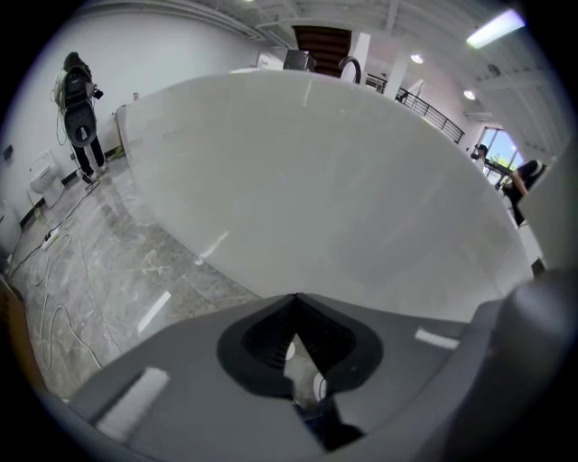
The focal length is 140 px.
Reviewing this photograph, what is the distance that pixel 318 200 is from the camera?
0.370 meters

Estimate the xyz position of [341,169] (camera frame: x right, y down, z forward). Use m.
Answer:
(0.136, -0.166, 0.340)

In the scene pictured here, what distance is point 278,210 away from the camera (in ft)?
1.314

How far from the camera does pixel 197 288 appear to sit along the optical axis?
17.13 inches

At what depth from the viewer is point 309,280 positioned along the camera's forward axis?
421mm

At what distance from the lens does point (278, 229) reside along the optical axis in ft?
1.355

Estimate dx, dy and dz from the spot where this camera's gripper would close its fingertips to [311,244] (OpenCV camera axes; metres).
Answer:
(0.050, -0.008, 0.290)

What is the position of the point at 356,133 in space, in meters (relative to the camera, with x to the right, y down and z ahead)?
(0.179, -0.267, 0.310)

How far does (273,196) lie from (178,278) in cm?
49.8

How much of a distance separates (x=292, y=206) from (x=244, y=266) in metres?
0.278

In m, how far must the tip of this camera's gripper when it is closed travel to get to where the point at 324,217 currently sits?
0.292

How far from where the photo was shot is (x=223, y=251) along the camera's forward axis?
48.2 centimetres

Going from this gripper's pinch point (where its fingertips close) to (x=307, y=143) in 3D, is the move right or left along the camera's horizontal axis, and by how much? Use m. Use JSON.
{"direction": "right", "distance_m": 0.036}

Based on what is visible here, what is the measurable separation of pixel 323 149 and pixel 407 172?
0.251 m

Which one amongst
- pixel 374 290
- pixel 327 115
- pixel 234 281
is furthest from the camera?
pixel 234 281

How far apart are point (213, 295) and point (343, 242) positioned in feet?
1.601

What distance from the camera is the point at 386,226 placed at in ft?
1.120

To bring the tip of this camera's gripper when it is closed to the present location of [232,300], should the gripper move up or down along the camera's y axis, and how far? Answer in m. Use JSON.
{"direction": "down", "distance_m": 0.206}

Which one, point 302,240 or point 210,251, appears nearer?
point 302,240

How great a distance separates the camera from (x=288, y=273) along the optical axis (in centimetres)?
43.3

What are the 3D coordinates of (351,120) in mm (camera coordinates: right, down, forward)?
(169, -309, 303)

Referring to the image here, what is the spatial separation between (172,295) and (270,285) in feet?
1.267

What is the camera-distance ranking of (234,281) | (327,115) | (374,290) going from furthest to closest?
(234,281) > (374,290) > (327,115)

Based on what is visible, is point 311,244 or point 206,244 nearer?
point 311,244

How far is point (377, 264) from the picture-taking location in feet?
1.199

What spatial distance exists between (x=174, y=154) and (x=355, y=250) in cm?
84.9

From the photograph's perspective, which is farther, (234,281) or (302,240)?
(234,281)
